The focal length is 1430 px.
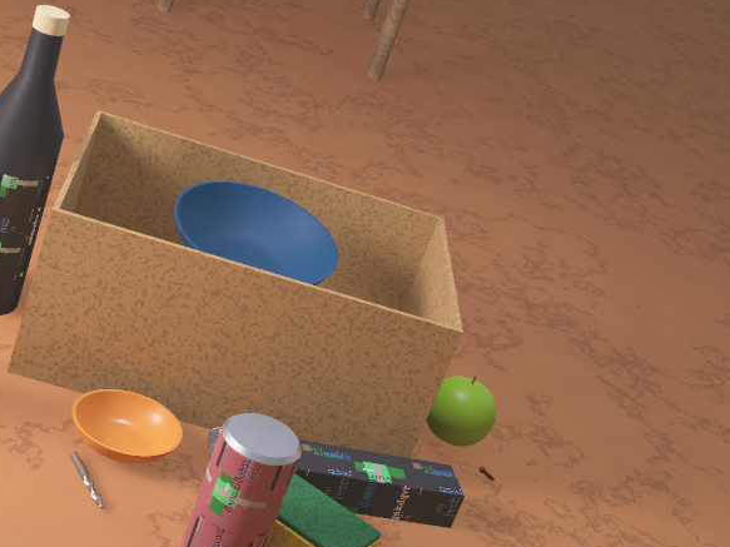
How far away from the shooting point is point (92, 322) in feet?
4.199

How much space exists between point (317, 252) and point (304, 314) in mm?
133

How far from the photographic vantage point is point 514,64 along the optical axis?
9.474 feet

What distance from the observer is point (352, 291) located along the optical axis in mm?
1556

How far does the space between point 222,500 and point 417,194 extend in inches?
39.41

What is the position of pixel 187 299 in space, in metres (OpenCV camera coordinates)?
(-0.158, 0.023, 1.272)

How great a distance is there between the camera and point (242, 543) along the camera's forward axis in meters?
1.127

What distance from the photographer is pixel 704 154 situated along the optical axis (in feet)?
9.079

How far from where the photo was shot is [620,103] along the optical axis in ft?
9.511

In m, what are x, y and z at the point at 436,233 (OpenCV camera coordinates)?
(0.075, -0.042, 1.509)

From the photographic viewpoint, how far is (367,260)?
1.540 m

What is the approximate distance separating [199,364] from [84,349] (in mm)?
105

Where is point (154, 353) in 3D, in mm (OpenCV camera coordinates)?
(-191, 73, 1295)

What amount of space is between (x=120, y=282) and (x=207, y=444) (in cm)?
17.1

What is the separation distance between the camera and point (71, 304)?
127.2 centimetres

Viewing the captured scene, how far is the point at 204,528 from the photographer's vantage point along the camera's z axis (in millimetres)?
1128

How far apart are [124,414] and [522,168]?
1.174 m
